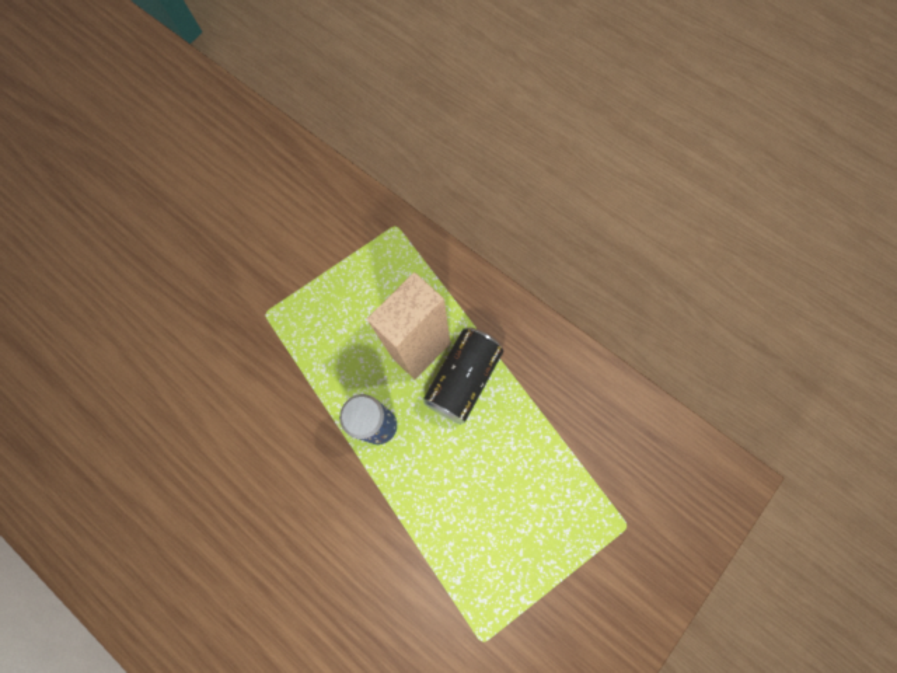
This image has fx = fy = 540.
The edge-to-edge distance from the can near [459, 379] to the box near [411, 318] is 10 millimeters.
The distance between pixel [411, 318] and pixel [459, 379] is 157 millimeters.
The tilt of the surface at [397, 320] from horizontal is 0°.
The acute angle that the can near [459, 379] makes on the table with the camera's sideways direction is 61°.
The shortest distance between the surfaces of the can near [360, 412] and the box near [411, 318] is 56 millimeters.
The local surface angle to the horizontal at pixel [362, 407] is 0°.
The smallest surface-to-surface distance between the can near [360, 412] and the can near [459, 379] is 45 millimeters.
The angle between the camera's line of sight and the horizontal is 75°.
